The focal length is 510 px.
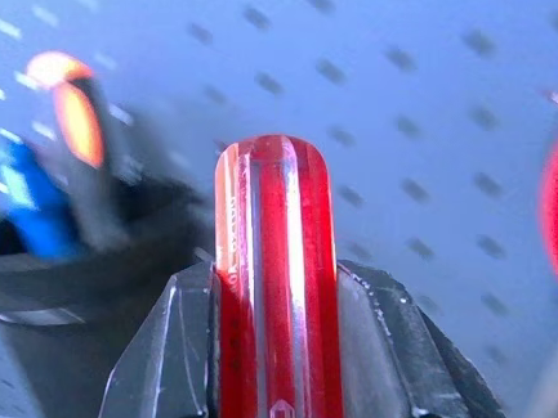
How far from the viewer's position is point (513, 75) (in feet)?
0.555

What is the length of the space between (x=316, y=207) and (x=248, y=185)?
14mm

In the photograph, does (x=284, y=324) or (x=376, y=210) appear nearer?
(x=284, y=324)

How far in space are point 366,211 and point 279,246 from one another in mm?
111

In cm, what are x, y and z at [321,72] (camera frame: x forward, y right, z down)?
(19.0, 1.5, -5.0)

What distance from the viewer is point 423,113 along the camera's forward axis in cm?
18.3

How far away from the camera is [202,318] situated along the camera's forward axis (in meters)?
0.079

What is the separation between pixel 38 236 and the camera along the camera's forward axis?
0.608 feet

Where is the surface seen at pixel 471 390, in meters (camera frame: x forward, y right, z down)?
(0.068, 0.025, 0.024)

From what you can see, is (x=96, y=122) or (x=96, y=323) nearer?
(x=96, y=323)

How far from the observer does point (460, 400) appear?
0.215 ft

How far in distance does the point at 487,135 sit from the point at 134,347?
146mm

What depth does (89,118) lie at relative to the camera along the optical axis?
0.619ft

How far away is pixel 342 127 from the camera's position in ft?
0.640

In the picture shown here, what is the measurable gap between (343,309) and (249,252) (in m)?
0.021

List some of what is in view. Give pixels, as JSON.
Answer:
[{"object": "clear red handle", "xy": [280, 310]}]

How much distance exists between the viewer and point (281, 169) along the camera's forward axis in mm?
104

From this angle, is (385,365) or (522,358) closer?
(385,365)
